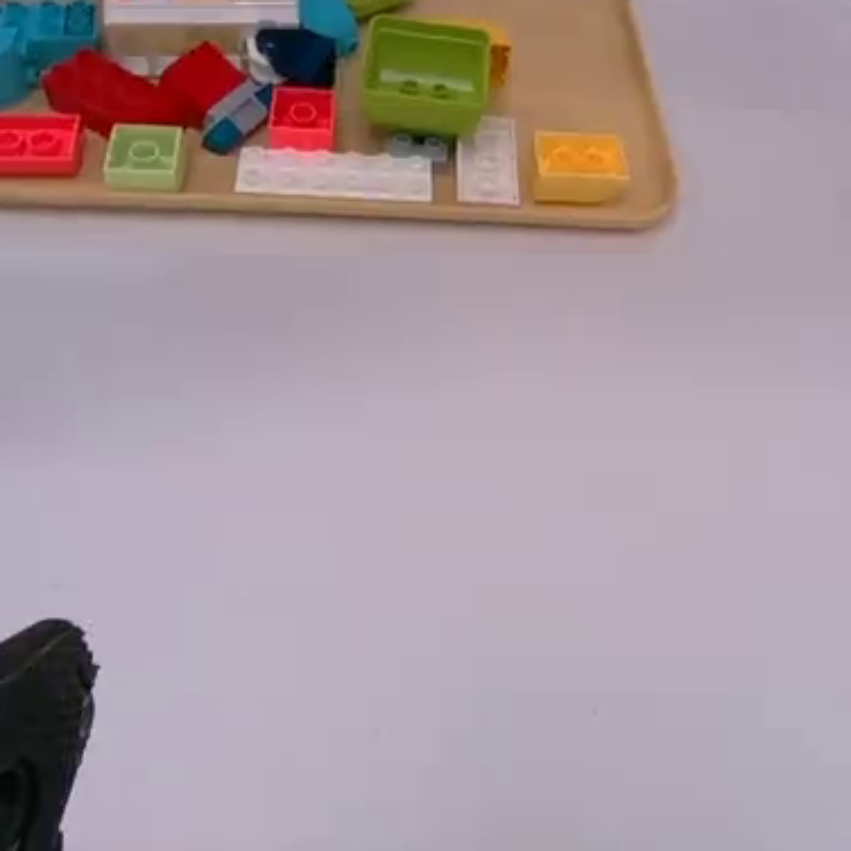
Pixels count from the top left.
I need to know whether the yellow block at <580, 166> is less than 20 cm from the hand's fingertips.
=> No.
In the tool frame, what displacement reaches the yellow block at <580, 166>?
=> 3.2 cm right, 4.8 cm down and 38.6 cm forward.
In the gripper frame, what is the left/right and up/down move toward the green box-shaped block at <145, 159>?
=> 17.6 cm left and 3.2 cm down.
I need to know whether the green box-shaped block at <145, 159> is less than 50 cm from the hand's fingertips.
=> Yes.
